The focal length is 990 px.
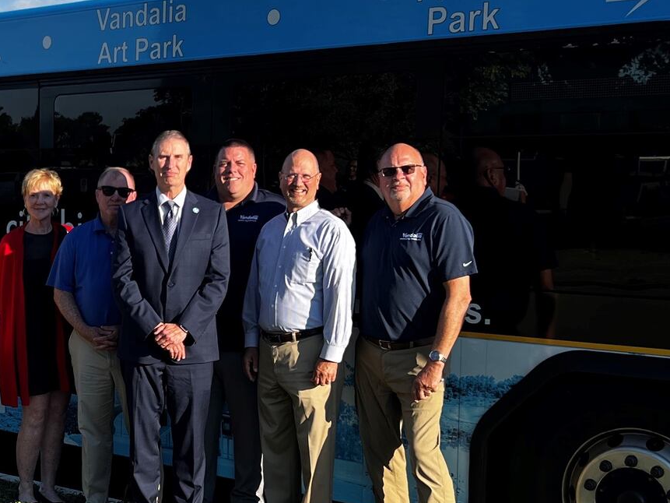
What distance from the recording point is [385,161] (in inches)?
175

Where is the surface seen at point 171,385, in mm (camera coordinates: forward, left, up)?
(4815, 803, -657)

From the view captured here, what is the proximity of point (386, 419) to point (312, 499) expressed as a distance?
1.75 ft

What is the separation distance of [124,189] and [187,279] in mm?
718

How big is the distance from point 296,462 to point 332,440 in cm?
32

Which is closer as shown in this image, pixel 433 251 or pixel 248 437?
pixel 433 251

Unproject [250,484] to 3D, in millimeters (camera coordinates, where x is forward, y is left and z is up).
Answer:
(5245, 448, -1243)

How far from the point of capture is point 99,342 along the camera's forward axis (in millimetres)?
5020

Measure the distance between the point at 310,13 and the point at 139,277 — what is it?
161 centimetres

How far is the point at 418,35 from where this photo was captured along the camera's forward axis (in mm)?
4806

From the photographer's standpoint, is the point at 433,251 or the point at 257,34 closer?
the point at 433,251

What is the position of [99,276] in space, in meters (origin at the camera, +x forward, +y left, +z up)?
(4.99, 1.21, -0.13)

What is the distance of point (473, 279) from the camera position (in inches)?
188

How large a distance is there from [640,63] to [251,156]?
6.12 ft

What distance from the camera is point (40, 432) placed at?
17.9 ft

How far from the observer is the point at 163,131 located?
5.67 meters

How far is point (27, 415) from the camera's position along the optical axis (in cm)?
542

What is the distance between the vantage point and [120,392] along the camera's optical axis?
5203mm

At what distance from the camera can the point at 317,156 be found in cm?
512

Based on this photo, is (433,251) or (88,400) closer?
(433,251)

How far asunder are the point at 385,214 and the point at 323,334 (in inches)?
24.7
